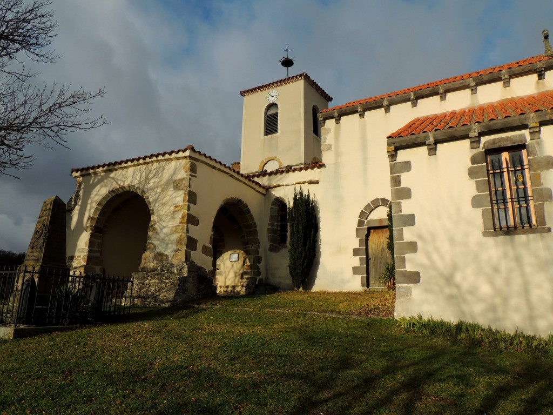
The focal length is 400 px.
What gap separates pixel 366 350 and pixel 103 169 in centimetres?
1083

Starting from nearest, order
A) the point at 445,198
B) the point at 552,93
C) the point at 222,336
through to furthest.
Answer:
the point at 222,336, the point at 445,198, the point at 552,93

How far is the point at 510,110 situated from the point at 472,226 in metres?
2.80

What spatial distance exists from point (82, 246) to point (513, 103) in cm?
1304

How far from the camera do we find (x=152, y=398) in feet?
12.8

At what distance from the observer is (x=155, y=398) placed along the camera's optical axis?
3902 millimetres

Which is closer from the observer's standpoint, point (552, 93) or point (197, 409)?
point (197, 409)

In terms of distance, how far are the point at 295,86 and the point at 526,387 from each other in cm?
1875

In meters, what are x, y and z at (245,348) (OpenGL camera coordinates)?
(-0.42, -1.93, -5.52)

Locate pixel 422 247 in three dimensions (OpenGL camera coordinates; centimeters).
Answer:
(267, -74, -737)

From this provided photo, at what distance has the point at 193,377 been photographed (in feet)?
14.4

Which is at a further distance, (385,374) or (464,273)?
(464,273)

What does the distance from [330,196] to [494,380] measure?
9838 millimetres

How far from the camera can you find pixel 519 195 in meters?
7.01

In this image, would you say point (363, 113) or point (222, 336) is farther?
point (363, 113)

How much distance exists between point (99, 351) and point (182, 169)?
676 cm

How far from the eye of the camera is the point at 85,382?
4.35 metres

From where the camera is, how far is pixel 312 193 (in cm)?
1437

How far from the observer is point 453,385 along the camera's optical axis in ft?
14.1

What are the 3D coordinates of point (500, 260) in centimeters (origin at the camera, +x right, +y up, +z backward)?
(374, -89, -671)

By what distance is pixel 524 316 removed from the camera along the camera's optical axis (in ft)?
20.9

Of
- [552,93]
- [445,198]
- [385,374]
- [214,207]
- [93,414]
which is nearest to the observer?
[93,414]

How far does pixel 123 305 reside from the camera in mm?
11016
